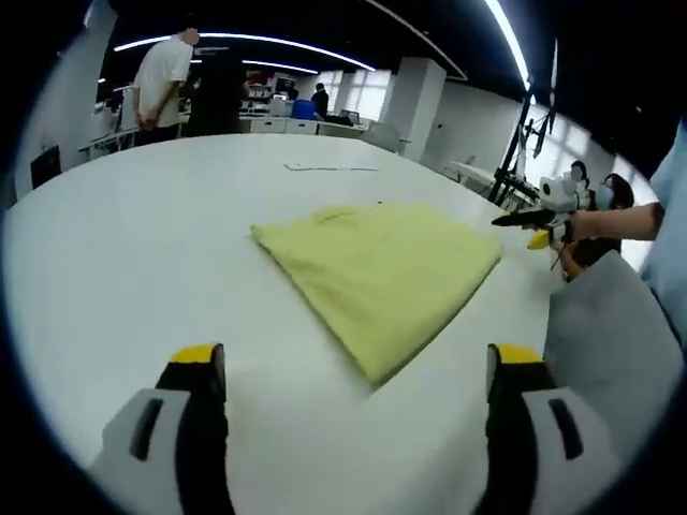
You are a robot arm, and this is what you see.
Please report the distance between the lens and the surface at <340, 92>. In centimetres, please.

Estimated at 553.6 centimetres.

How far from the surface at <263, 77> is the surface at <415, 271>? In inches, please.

approx 295.8 inches

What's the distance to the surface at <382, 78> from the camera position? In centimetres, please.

459.0 centimetres, roughly.

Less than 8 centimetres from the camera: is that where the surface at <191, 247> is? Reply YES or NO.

NO.

